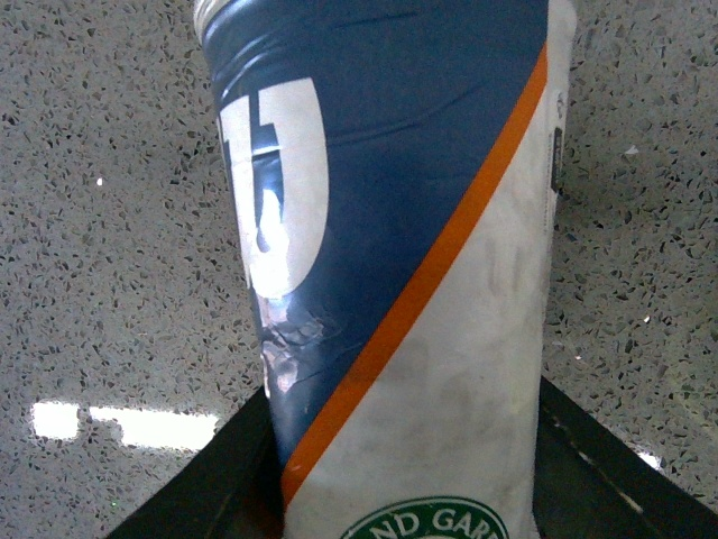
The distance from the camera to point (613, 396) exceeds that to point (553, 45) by 0.068 meters.
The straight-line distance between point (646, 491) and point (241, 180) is 0.075 meters.
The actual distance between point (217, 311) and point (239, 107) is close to 0.092 meters.
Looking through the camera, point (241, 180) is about 0.071 meters away.
